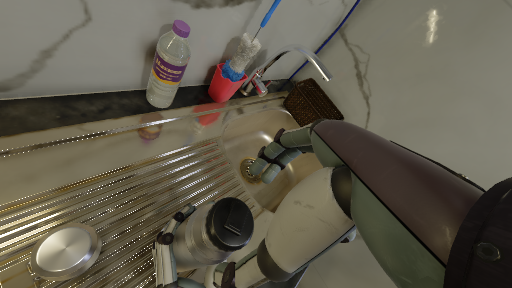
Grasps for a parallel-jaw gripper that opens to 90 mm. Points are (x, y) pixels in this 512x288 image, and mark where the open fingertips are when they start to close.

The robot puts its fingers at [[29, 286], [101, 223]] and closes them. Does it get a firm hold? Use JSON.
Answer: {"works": true}

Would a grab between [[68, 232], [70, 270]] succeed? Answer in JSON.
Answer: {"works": false, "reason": "too_narrow"}

